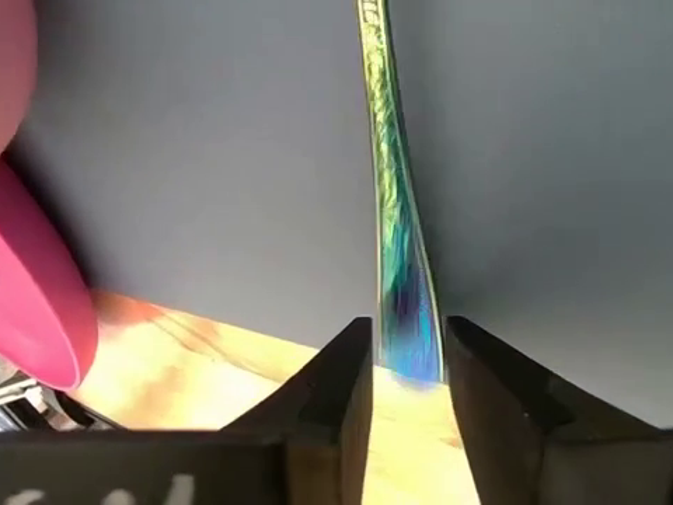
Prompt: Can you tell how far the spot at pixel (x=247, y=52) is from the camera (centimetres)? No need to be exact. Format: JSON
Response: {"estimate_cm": 10}

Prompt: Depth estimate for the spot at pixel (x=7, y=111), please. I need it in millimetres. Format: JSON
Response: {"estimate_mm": 121}

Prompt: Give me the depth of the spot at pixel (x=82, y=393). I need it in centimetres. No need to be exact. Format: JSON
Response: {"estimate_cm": 40}

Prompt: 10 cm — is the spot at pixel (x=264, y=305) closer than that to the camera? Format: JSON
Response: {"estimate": false}

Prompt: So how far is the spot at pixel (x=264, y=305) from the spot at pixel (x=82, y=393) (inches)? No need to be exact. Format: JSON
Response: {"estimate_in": 13}

